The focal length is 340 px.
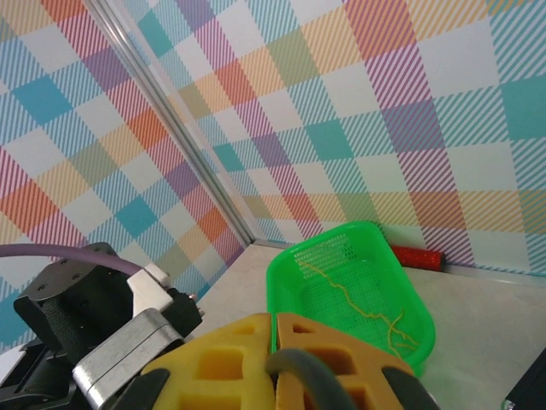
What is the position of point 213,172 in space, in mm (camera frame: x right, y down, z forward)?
(-172, -103, 1044)

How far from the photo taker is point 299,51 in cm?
59.6

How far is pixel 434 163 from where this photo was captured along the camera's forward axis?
577 mm

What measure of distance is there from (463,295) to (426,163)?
248mm

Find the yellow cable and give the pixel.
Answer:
[351,301]

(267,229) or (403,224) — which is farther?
(267,229)

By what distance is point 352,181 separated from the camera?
0.721 m

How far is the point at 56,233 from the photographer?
2.584 ft

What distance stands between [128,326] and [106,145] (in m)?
0.816

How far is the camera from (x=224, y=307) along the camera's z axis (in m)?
0.899

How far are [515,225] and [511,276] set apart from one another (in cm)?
11.3

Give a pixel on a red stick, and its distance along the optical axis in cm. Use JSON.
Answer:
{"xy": [418, 257], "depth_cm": 70.3}

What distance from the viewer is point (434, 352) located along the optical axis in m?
0.545

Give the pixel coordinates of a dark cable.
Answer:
(328,376)

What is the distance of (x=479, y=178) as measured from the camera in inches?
21.34

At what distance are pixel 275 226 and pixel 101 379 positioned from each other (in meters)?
0.892

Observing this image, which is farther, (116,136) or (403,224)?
(116,136)

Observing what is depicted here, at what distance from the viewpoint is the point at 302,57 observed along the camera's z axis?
1.969 feet

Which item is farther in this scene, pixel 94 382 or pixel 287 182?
pixel 287 182

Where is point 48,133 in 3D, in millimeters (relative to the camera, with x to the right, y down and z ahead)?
(-515, -169, 775)

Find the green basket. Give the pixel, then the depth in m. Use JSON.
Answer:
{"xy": [341, 257], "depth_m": 0.797}
